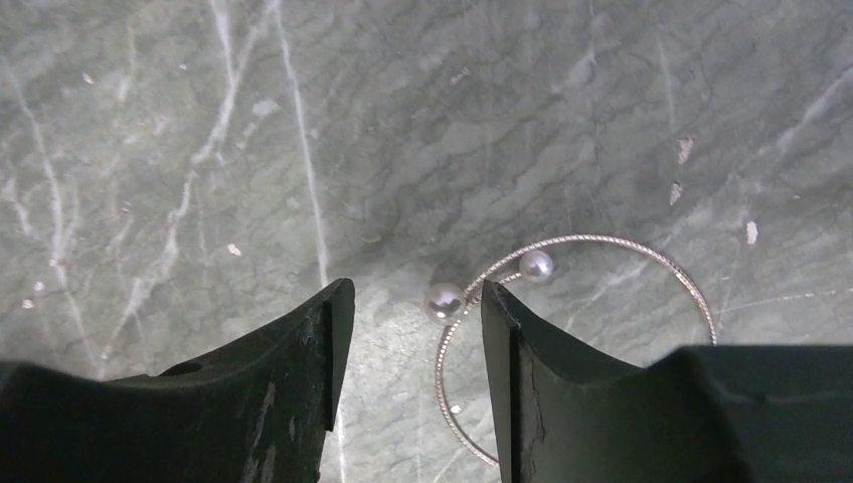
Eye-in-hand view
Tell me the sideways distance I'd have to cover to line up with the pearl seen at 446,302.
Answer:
1.0cm right
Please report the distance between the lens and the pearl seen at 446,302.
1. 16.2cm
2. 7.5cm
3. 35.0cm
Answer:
1
